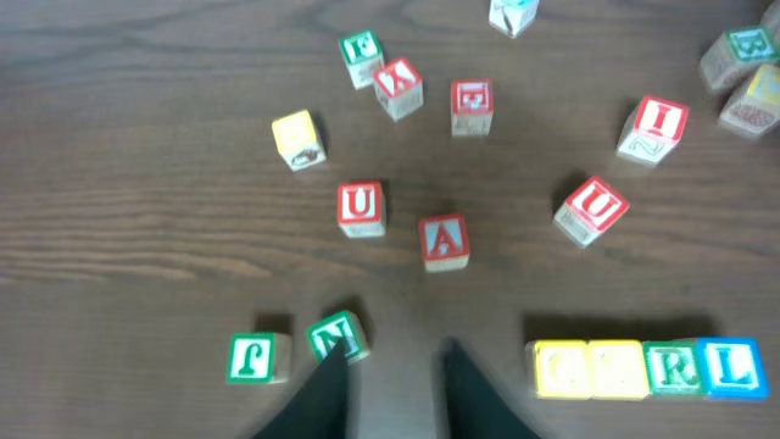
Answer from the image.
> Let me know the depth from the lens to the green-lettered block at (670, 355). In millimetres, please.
Roughly 222 mm.
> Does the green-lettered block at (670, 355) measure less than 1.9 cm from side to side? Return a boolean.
False
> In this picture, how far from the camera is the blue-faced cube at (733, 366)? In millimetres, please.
Close to 216 mm.
